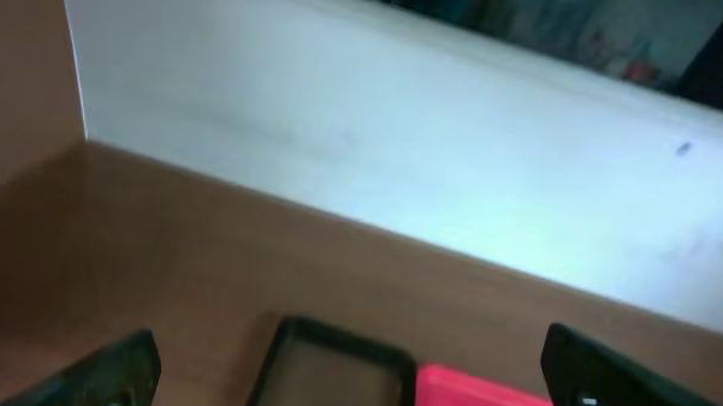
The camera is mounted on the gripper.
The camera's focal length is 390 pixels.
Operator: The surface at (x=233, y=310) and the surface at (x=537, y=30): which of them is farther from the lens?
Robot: the surface at (x=537, y=30)
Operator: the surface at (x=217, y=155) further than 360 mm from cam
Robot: yep
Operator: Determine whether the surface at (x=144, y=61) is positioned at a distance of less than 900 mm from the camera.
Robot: yep
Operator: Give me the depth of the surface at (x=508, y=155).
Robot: 691 mm
